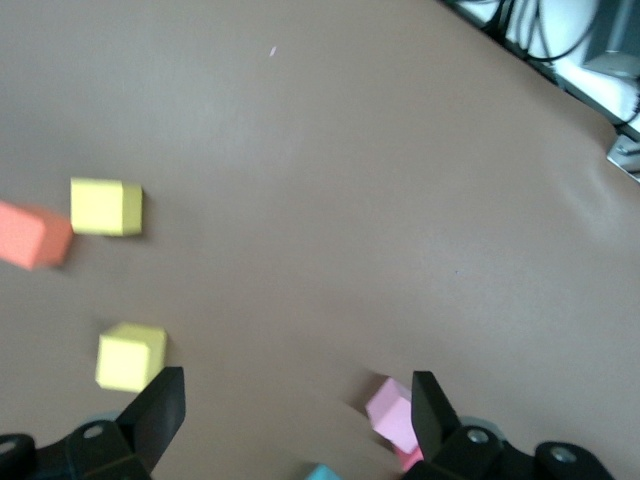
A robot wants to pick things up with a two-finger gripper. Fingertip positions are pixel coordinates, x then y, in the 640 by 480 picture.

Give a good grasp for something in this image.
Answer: [[106, 234], [112, 179]]

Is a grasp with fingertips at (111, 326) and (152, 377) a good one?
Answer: Yes

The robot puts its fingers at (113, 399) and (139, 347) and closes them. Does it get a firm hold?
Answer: No

